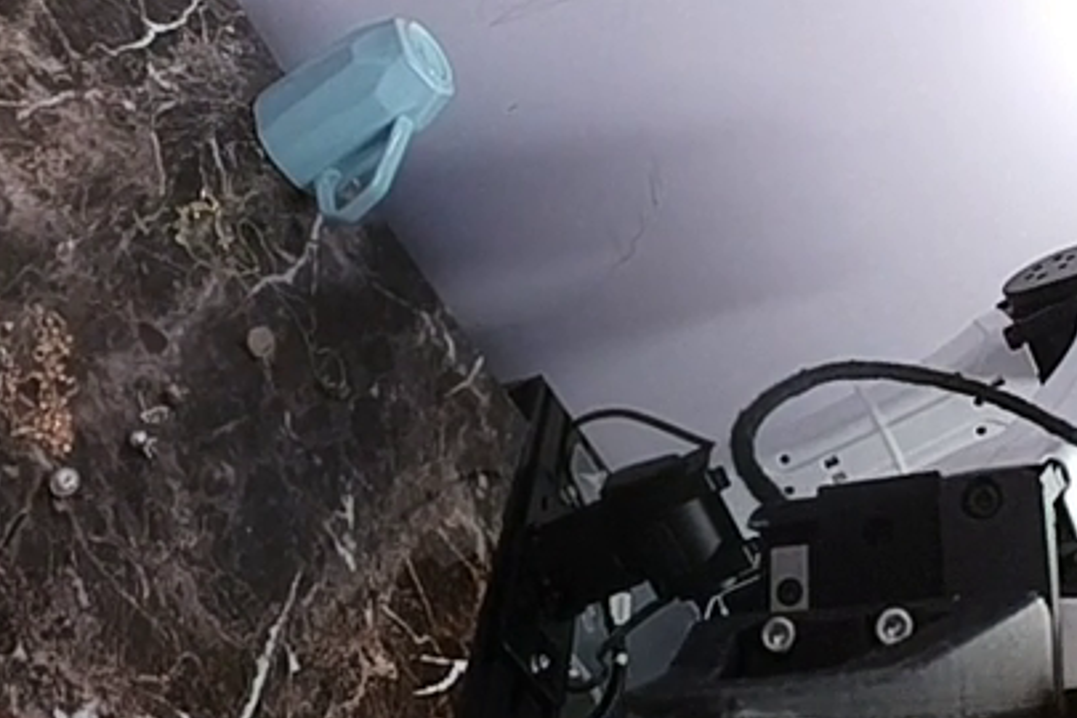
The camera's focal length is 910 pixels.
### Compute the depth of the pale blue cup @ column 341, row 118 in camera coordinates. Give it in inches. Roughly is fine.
It's 20 inches away.

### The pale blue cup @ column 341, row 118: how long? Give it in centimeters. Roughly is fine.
I make the pale blue cup @ column 341, row 118 about 12 centimeters.

